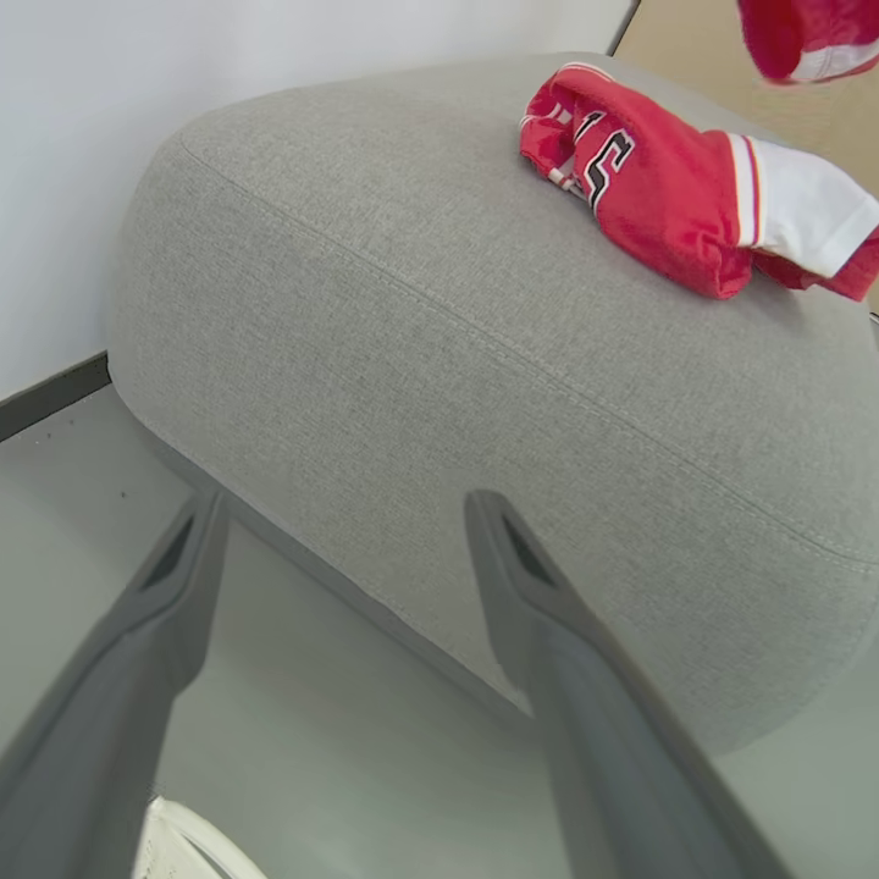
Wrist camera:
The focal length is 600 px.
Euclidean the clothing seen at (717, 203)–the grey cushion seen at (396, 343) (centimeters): 20.8
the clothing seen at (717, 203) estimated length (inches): 9.5
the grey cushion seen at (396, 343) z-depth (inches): 13.3
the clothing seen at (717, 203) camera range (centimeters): 34.3
